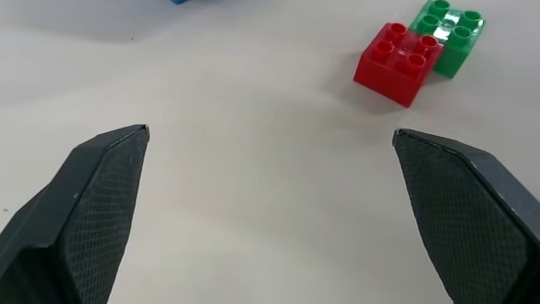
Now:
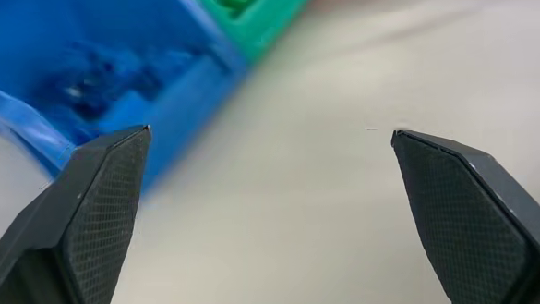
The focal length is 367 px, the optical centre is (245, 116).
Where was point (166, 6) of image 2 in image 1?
out of view
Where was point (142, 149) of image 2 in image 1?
on the gripper
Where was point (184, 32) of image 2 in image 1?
out of view
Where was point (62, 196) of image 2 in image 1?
on the gripper
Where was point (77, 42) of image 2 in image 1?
out of view
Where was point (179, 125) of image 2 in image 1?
out of view
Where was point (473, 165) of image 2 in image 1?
on the gripper
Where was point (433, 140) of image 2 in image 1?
on the gripper
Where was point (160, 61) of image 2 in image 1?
out of view
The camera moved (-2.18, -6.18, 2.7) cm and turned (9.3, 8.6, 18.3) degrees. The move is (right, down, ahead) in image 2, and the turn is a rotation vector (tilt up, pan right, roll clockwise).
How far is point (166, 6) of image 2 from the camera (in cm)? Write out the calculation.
Match in image 1: out of view, so can't triangulate
Estimated depth: about 21.6 cm
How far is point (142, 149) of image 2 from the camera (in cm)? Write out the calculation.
Match in image 1: it moves with the camera, so can't triangulate
Estimated depth: about 9.6 cm
